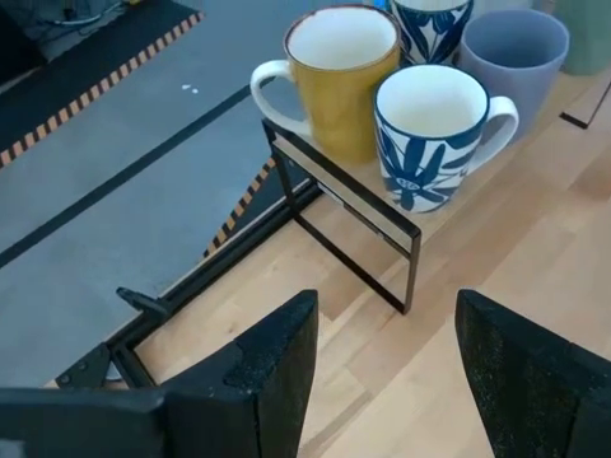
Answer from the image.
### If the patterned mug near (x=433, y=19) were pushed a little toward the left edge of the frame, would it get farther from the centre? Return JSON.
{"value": "no"}

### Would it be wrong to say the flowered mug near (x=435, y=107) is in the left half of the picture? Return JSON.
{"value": "yes"}

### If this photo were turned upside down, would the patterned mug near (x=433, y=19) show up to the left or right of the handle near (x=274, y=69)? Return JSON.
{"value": "left"}

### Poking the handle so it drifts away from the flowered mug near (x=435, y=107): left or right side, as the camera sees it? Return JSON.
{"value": "right"}

